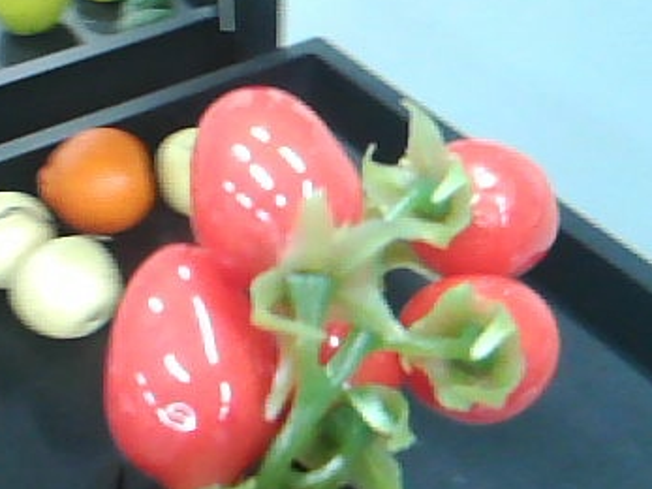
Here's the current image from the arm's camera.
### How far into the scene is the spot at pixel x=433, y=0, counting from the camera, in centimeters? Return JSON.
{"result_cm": 279.8}

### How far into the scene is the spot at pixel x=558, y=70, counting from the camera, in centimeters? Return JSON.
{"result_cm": 250.6}

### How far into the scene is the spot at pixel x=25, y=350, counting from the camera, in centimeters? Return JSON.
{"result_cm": 74.0}

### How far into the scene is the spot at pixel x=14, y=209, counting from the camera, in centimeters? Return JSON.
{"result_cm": 76.2}

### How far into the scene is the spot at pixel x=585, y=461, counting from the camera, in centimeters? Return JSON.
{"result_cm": 68.2}

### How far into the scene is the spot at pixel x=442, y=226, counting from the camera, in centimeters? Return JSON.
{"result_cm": 12.2}

